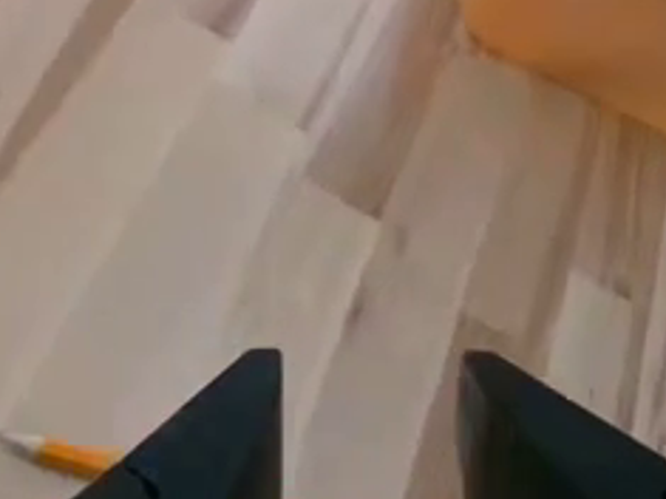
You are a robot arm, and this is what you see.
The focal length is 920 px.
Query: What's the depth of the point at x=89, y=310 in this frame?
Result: 31.5 cm
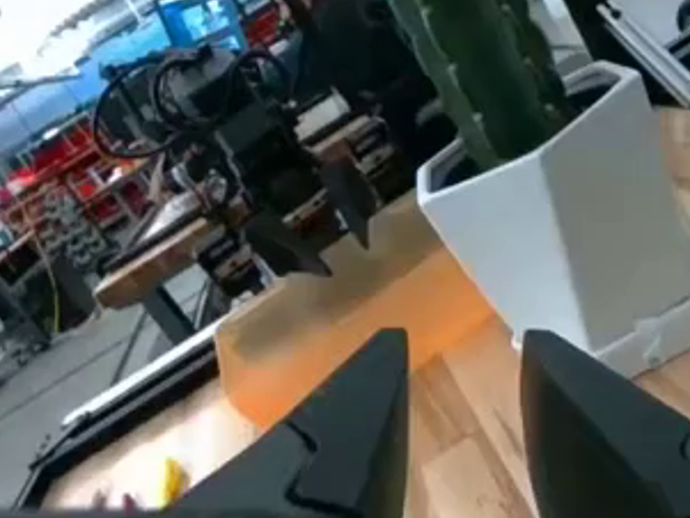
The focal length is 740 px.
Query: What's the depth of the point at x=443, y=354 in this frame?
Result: 53.8 cm
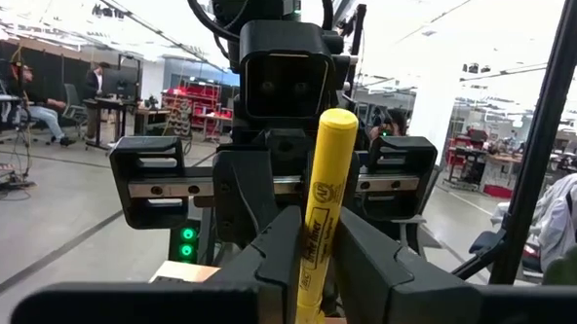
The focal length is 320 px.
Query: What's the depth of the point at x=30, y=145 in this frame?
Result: 524.9 cm
